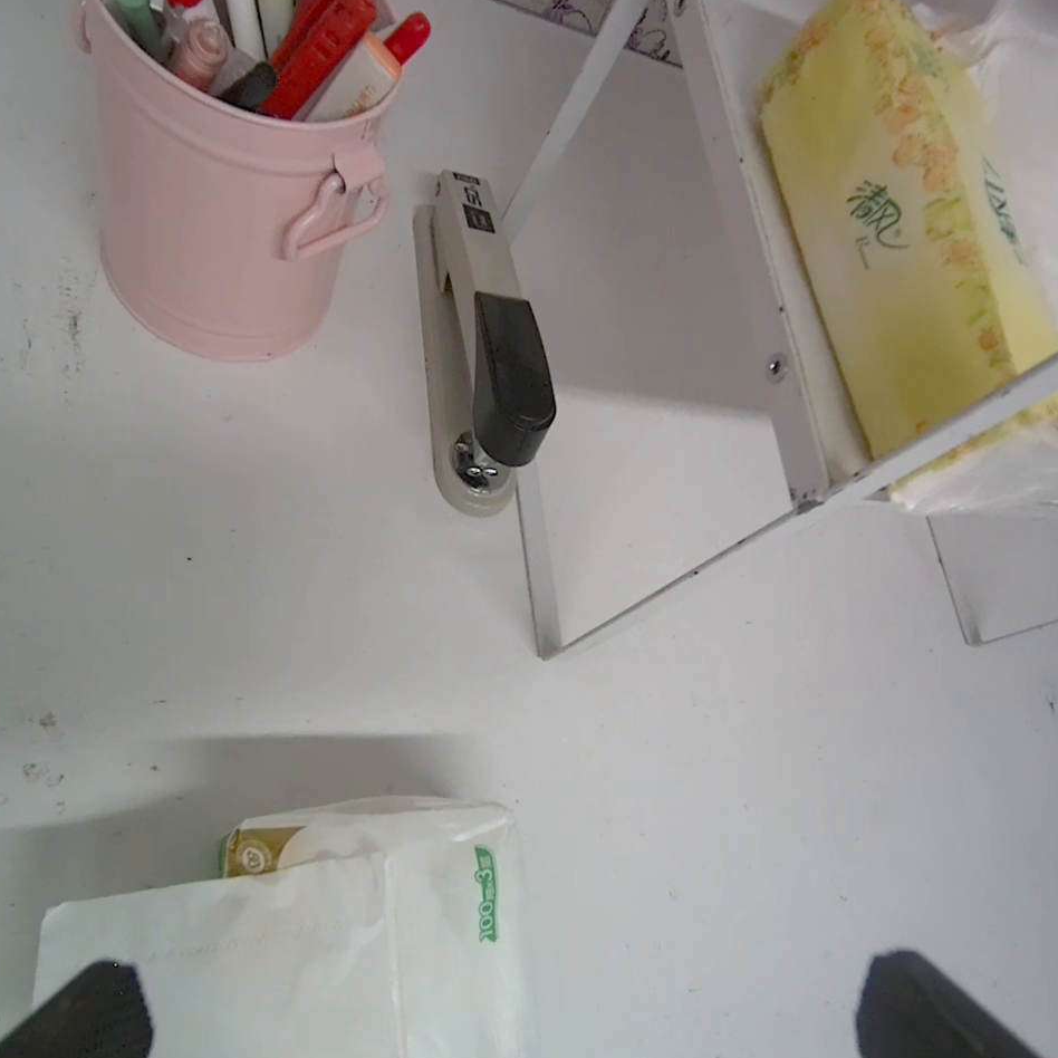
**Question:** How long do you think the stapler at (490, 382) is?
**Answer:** 0.148 m.

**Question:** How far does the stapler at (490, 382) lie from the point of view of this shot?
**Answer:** 0.291 m.

